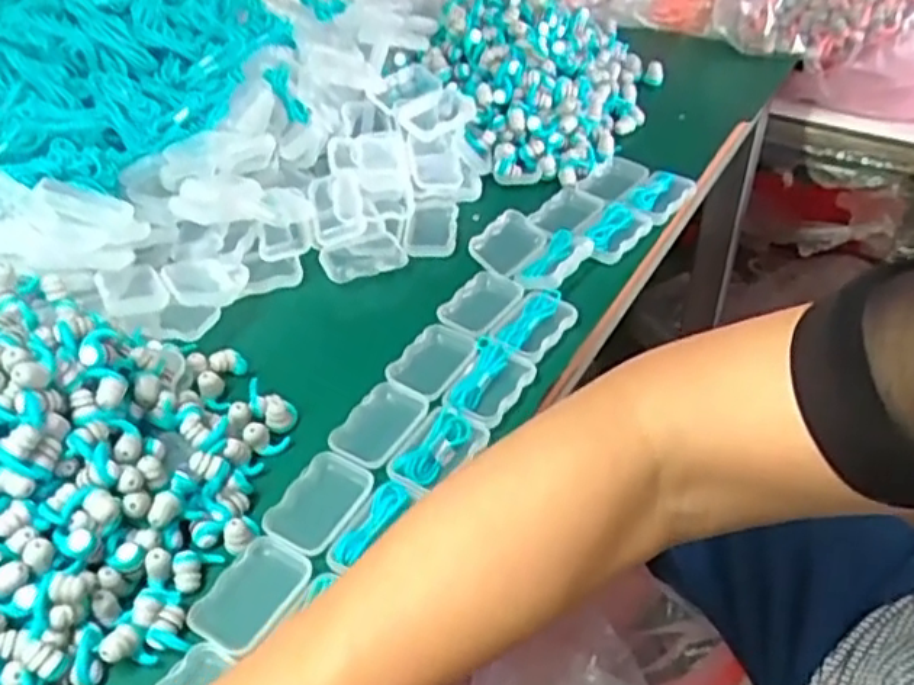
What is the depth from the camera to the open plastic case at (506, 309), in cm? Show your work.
Opposite edges: (456, 291), (562, 336)
True size across the view ≈ 7.3 cm
Apparent size = √((562 - 456)² + (336 - 291)²) = 115 px
Focal length ≈ 830 px
Depth = focal length × true size / apparent size = 830 × 7.3 / 115 = 52.7 cm
